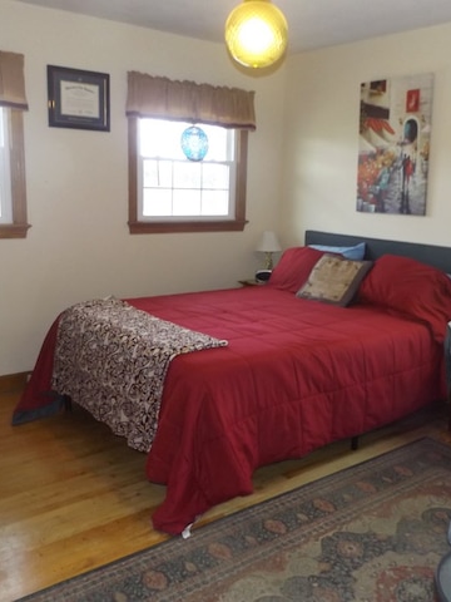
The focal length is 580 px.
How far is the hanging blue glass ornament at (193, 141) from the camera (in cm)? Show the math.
Opposite edges: (194, 124), (194, 161)
Real size: about 29.0 cm
Apparent size = 161 - 124 = 37 px
Depth = focal length * real size / apparent size = 580 * 29.0 / 37 = 454.6 cm
